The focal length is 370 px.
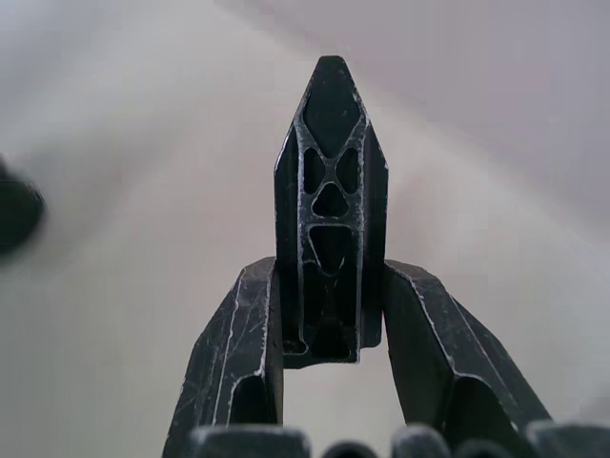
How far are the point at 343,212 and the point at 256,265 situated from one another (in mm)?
23

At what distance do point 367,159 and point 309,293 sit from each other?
32 mm

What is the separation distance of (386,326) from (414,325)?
0.62 inches

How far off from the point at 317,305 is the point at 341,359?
0.014m

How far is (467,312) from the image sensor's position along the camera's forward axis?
0.069m

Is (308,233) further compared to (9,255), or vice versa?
(9,255)

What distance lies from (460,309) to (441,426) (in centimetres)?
2.0

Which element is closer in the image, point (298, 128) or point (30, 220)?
point (298, 128)

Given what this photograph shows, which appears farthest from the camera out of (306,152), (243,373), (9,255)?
(9,255)

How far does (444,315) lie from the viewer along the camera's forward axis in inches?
2.64

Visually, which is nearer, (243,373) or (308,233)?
(243,373)

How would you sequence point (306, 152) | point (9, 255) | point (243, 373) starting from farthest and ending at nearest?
point (9, 255)
point (306, 152)
point (243, 373)

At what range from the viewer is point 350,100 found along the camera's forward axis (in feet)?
0.268

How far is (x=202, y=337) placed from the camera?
0.066 metres

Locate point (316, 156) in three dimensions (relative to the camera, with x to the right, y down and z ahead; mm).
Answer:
(2, -14, 81)

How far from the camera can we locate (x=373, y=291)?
85mm

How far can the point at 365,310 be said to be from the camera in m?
0.085

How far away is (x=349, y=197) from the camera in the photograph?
0.081 m

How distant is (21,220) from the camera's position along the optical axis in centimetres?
18.8

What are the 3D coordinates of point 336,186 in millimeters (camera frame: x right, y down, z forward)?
(6, -8, 81)

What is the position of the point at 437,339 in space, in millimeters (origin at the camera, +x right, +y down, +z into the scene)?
(22, 19, 63)

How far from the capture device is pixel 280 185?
0.082m

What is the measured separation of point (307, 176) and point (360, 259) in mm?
22
